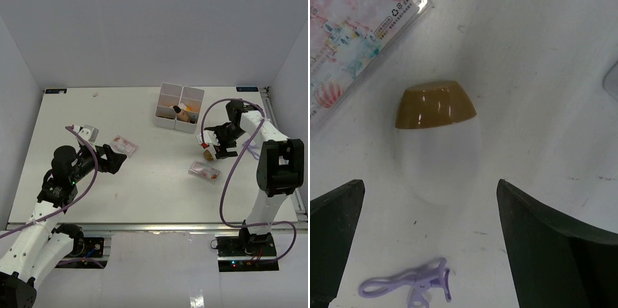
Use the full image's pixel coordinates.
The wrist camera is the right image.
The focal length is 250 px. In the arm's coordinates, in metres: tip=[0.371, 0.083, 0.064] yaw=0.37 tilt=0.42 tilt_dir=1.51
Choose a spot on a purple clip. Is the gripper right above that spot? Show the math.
Purple clip: pixel (421, 282)
Spot straight below the gripper: (422, 159)
Error right in the image ~ -0.005 m
Error up in the image ~ -0.149 m
Image right, in the arm's axes = (cos(yaw), sin(yaw)) = (cos(0.37), sin(0.37)) = (0.932, 0.362)
Image up, in the arm's axes = (-sin(yaw), cos(yaw)) = (-0.362, 0.932)
Move = error right * image right + error up * image up = -0.005 * (0.932, 0.362) + (-0.149) * (-0.362, 0.932) = (0.049, -0.141) m
Target = tip + move = (0.371, 0.083) + (0.049, -0.141) = (0.420, -0.058) m
Distance to move = sqrt(0.049**2 + (-0.141)**2) = 0.149 m
Lined up (within 0.02 m)? 0.149 >= 0.02, so no
